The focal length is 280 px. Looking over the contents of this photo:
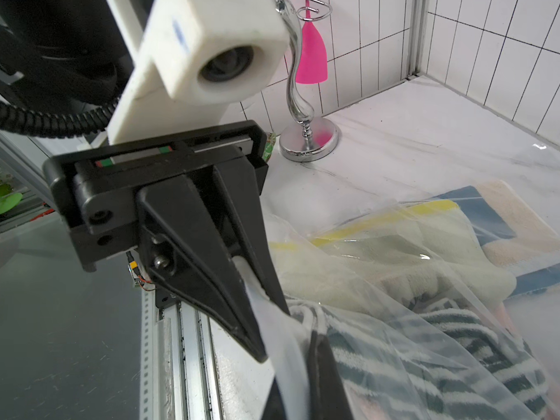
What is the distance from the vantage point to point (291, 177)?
2.089 ft

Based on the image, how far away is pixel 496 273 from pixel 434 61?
1.972 feet

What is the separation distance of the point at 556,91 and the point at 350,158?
40.7 cm

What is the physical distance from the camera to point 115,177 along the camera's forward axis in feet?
0.389

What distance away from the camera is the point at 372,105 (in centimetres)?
74.7

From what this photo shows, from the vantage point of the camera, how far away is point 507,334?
1.070 ft

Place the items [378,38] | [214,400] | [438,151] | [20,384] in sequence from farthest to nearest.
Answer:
[378,38], [438,151], [20,384], [214,400]

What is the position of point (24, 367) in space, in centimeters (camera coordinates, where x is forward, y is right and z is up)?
(49.5, -40.2, -23.3)

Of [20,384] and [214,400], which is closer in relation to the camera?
[214,400]

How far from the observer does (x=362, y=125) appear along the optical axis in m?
0.699

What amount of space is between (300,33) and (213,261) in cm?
53.2

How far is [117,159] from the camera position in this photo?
125 mm

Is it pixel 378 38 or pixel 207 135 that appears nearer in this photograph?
pixel 207 135

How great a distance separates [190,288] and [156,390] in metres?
0.358

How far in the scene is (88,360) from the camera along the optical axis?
475mm

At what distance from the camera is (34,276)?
24.57 inches

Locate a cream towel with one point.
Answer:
[391,264]

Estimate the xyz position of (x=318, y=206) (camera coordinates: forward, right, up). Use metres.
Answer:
(0.562, 0.082, 0.007)
